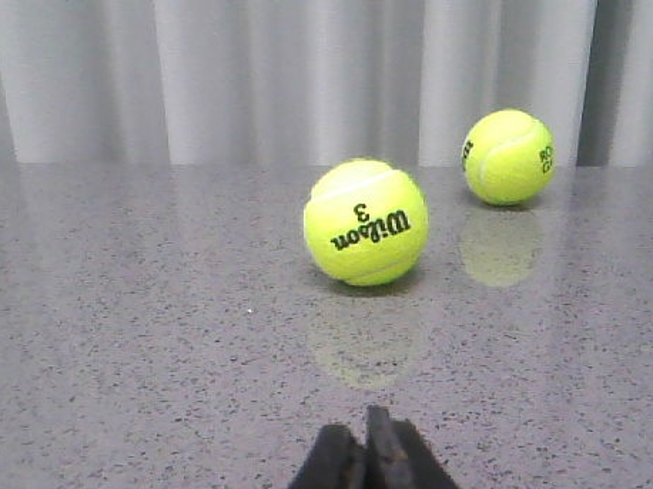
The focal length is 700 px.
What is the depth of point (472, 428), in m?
0.266
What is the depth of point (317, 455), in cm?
10.4
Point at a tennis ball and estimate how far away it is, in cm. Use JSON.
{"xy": [367, 214], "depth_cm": 35.8}
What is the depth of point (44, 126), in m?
0.648
